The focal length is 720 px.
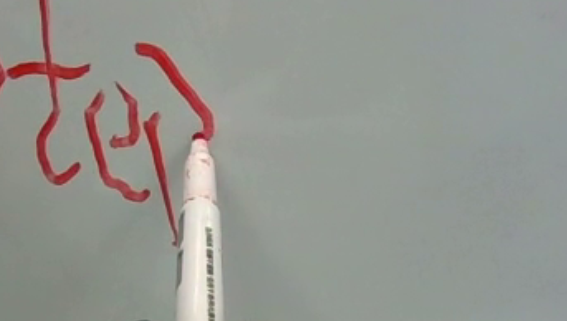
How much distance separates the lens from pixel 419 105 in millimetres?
190

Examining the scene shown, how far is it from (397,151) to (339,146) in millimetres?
15

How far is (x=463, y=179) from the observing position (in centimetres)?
19.7

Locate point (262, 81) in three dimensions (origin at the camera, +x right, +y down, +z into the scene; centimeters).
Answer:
(-0.6, -2.0, 19.0)

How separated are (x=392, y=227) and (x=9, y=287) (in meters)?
0.125

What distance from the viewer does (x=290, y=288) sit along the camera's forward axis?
21.8cm

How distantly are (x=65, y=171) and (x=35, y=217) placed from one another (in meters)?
0.021

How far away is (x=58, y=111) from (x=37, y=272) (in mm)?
58

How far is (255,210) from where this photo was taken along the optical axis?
0.207 m

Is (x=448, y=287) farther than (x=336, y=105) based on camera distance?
Yes

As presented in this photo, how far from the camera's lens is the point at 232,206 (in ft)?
0.679

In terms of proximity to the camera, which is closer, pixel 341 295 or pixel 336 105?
pixel 336 105

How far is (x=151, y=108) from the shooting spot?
196mm

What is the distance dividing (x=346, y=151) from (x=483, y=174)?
0.036 metres

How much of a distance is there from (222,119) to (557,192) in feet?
0.297

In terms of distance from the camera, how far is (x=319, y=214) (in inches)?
8.10

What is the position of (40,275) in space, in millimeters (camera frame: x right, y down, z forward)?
(-79, 37, 224)

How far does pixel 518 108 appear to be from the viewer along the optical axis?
0.188 metres

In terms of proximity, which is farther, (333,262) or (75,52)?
(333,262)

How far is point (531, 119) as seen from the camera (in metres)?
0.189

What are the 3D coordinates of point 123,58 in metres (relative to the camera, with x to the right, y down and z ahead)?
(-0.042, -0.027, 0.191)
